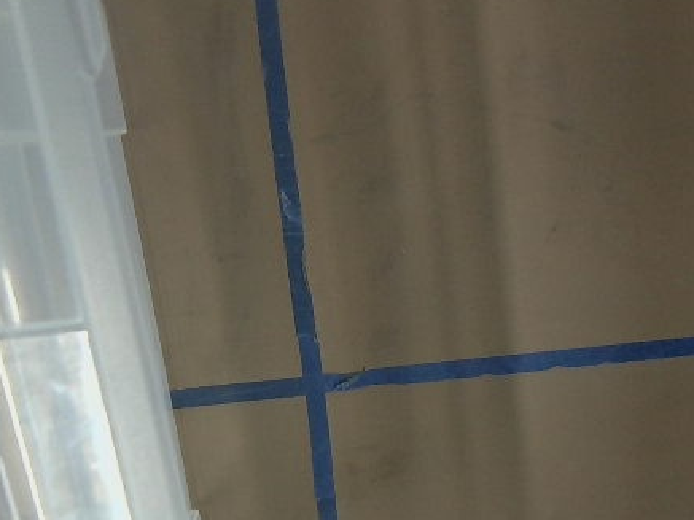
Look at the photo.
(1) Give me the range from the camera to the point at column 604, row 320.
Solution: About 0.365 m
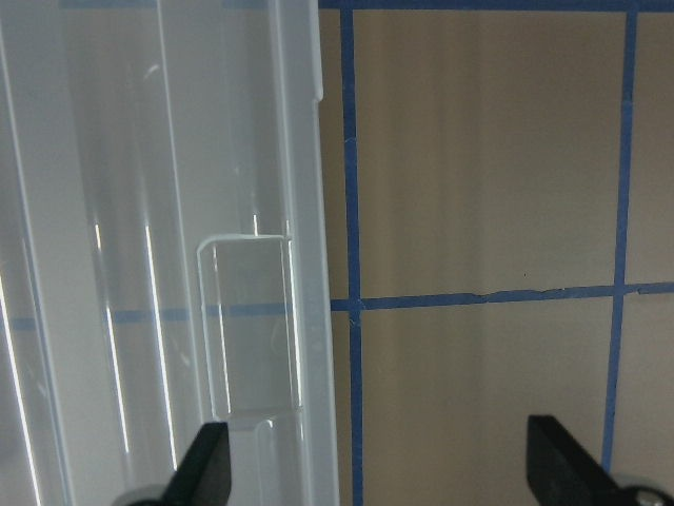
(2) Give me the range from the camera to the point at column 338, row 254.
Solution: About 0.407 m
